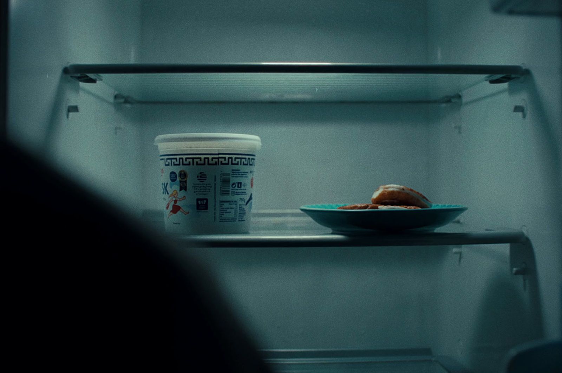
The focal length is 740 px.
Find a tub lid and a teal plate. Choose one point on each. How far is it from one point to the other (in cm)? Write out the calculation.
Tub lid: at (210, 137), depth ≈ 91.2 cm
Teal plate: at (383, 218), depth ≈ 84.3 cm
Offset in the image plane ≈ 22.4 cm
Depth offset = 91.2 − 84.3 = 6.9 cm
Straight-line distance = √(offset in the image plane² + depth offset²) = √(22.4² + 6.9²) = 23.4 cm
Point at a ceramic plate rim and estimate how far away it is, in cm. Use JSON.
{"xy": [385, 210], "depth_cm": 83.3}
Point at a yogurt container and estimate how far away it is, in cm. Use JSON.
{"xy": [207, 181], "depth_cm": 90.6}
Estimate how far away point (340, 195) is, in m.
1.149
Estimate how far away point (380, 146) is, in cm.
114.9
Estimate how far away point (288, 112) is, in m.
1.145
